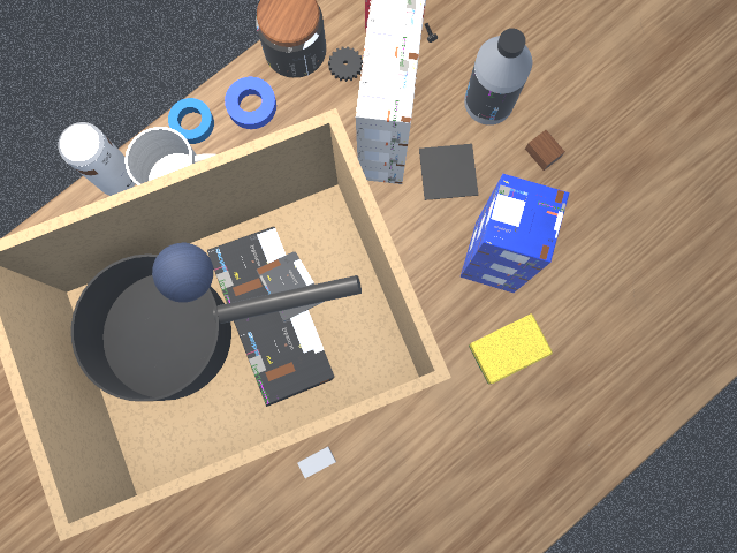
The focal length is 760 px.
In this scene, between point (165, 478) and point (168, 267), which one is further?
point (165, 478)

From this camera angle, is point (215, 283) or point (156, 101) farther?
point (156, 101)

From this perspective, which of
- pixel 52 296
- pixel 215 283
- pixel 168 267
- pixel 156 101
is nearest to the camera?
pixel 168 267

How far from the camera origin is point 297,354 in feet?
3.014

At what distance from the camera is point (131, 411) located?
947 mm

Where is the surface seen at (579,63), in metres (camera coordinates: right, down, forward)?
(0.287, -0.288, 1.030)

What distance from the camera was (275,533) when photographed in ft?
3.032

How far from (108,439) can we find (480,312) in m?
0.483

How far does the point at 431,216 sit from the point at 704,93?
1.335 feet

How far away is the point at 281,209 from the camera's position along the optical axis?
99.3cm

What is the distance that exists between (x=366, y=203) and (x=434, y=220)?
9.45 inches

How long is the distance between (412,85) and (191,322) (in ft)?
1.344

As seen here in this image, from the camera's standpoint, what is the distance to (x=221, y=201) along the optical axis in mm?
880

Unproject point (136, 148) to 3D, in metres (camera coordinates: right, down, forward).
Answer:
(-0.284, -0.157, 0.930)

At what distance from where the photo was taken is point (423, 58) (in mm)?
1032

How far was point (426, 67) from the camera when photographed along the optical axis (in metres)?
1.030

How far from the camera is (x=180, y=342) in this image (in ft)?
3.144

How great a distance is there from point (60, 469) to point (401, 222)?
0.497 m

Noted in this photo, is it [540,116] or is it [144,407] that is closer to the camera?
[144,407]

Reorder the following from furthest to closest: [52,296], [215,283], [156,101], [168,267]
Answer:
[156,101] → [215,283] → [52,296] → [168,267]

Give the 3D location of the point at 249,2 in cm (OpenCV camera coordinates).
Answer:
(-31.6, -72.5, 201.3)

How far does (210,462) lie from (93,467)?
0.150 m

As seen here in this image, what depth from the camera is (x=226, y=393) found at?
3.120ft
